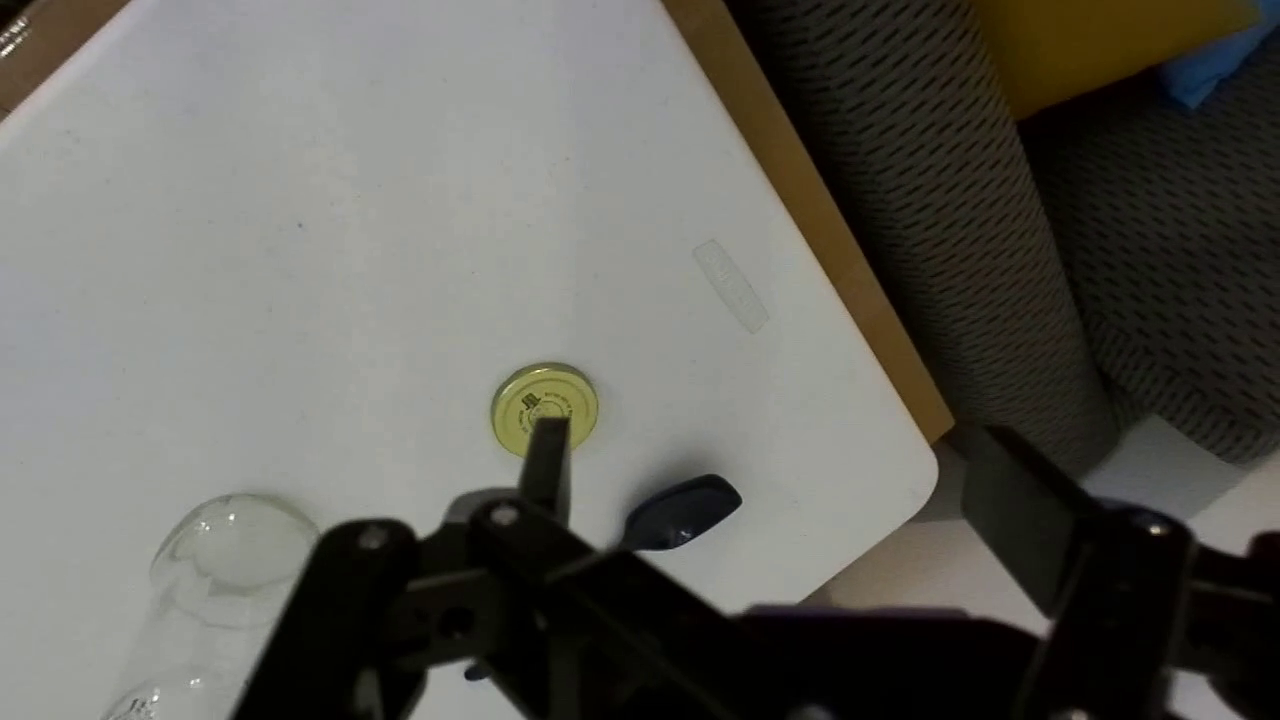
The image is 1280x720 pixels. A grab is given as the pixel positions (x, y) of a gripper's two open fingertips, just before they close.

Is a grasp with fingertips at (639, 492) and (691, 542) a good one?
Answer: Yes

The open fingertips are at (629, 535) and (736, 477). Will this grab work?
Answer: Yes

